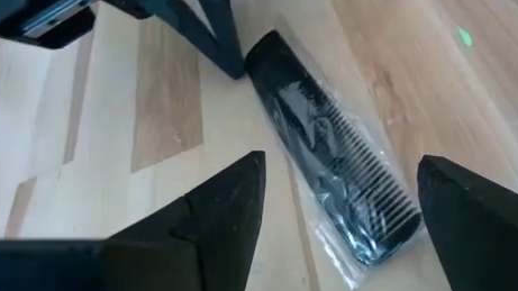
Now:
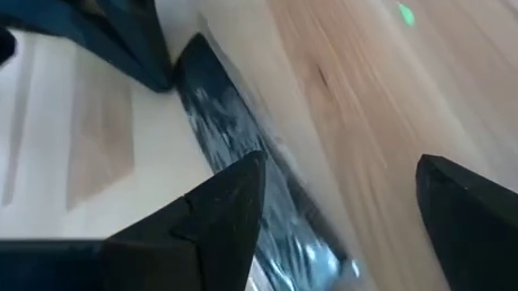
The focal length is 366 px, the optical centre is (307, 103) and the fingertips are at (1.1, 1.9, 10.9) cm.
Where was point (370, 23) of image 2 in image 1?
[432, 40]
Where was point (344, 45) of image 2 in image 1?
[408, 56]
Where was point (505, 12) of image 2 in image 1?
out of view
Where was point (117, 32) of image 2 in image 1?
[206, 19]
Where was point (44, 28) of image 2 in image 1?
[144, 8]
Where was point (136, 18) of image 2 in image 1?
[223, 10]
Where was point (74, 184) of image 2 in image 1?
[140, 151]
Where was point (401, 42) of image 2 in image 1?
[460, 59]
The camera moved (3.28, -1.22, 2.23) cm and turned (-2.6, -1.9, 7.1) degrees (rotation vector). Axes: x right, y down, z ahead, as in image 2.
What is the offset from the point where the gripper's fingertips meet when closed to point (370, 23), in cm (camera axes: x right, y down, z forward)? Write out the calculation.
Same point in image 1: (432, 40)
Lens distortion: small
Corrected for the turn = (432, 40) rotated by (2.6, 1.9, -7.1) degrees = (437, 6)
Parallax in x = 437 - 370 = 67 px
Pixels from centre = 437 - 307 = 130 px
Depth = (focal length * move right - pixels from centre * move ahead) / parallax = (366 * 3.28 - 130 * 2.23) / 67 = (1200.48 - 289.9) / 67 = 910.58 / 67 = 13.6 cm
Right of the camera = (x - centre x) * depth / focal length = (370 - 307) * 13.6 / 366 = 2.3 cm
Down from the camera = (y - centre y) * depth / focal length = (23 - 103) * 13.6 / 366 = -3.0 cm
Offset = (right, down, depth) - fingertips = (2.3, -3.0, 13.6) - (1.1, 1.9, 10.9) = (1.2, -4.9, 2.7) cm
Would the fingertips close on that exact spot? no
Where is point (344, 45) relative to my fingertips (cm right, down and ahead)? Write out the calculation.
Same point in image 1: (408, 56)
Lens distortion: small
Corrected for the turn = (408, 56) rotated by (2.6, 1.9, -7.1) degrees = (414, 25)
Parallax in x = 414 - 344 = 70 px
Pixels from centre = 414 - 307 = 107 px
Depth = (focal length * move right - pixels from centre * move ahead) / parallax = (366 * 3.28 - 107 * 2.23) / 70 = (1200.48 - 238.61) / 70 = 961.87 / 70 = 13.7 cm
Right of the camera = (x - centre x) * depth / focal length = (344 - 307) * 13.7 / 366 = 1.4 cm
Down from the camera = (y - centre y) * depth / focal length = (45 - 103) * 13.7 / 366 = -2.2 cm
Offset = (right, down, depth) - fingertips = (1.4, -2.2, 13.7) - (1.1, 1.9, 10.9) = (0.3, -4.1, 2.8) cm
Would the fingertips close on that exact spot? no
